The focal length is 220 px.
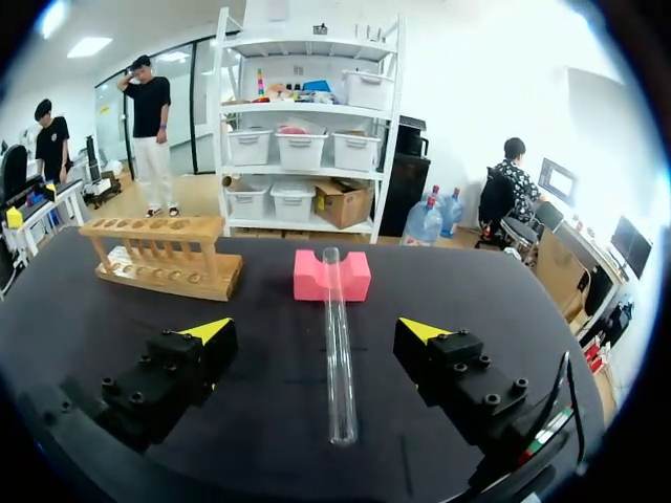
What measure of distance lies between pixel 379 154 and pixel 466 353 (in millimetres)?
1672

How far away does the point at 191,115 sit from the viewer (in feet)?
8.295

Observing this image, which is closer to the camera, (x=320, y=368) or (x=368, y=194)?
(x=320, y=368)

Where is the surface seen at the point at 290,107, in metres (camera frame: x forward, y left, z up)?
(1.141, 0.183, 0.820)

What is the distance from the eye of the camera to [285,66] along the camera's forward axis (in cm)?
132.5

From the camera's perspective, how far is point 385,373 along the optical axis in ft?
0.546

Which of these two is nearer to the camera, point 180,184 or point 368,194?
point 368,194

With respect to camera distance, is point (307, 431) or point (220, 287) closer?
point (307, 431)

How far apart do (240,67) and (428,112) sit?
1613 millimetres

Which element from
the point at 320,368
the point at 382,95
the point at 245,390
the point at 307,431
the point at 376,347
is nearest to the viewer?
the point at 307,431

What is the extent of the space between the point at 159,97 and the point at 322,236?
1.879m

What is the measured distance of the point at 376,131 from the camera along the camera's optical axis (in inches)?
63.78

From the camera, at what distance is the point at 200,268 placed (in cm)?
23.7

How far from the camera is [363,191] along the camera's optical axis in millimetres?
1495

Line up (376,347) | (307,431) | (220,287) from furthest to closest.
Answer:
(220,287) > (376,347) > (307,431)

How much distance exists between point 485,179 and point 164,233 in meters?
2.544

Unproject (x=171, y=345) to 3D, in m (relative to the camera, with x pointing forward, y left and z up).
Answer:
(0.062, 0.056, -0.038)

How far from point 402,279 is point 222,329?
24.0 centimetres

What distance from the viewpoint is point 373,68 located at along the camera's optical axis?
132.4 cm

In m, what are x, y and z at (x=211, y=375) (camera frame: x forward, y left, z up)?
(0.075, 0.048, -0.057)

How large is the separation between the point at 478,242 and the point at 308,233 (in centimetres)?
163.6

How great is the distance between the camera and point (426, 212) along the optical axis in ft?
4.558

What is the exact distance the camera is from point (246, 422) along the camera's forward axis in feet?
0.390
